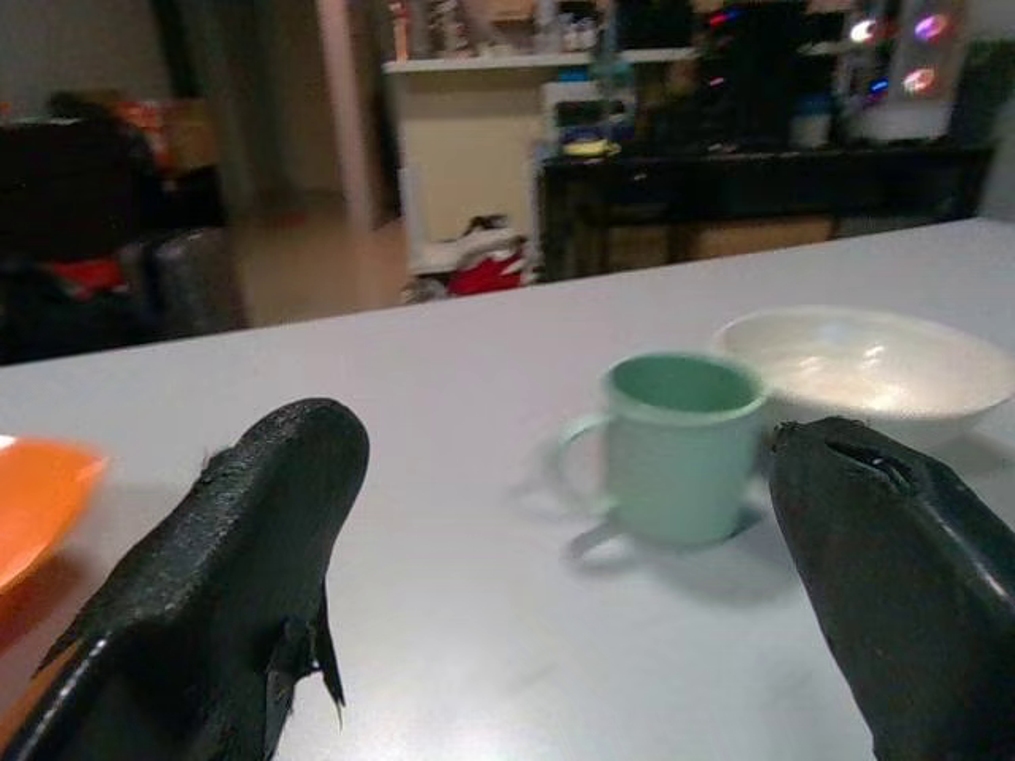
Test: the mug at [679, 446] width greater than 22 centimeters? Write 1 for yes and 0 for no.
0

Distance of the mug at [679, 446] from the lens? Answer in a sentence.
From the viewpoint of this photo, the mug at [679, 446] is 12.5 inches away.

